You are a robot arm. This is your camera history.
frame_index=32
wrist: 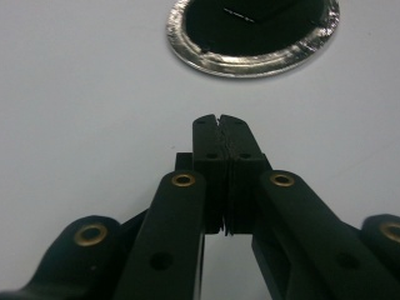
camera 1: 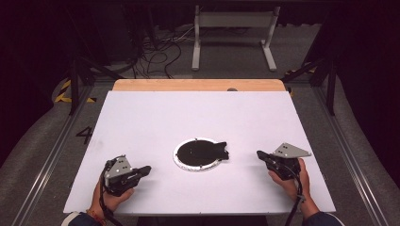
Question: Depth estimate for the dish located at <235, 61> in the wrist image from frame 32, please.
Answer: About 0.188 m

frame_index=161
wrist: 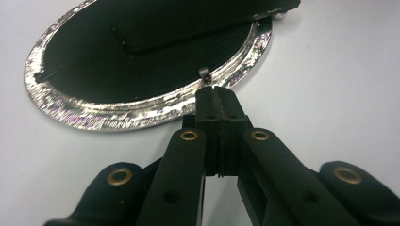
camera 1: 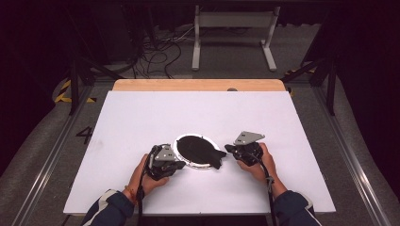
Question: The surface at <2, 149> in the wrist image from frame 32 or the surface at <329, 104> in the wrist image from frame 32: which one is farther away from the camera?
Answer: The surface at <329, 104> in the wrist image from frame 32

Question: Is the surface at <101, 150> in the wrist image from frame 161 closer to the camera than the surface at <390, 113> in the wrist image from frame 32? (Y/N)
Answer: Y

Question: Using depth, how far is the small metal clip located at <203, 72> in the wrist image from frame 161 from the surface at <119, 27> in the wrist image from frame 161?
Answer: About 0.072 m

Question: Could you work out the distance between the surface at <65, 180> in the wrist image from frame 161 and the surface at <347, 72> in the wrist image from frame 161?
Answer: About 0.188 m

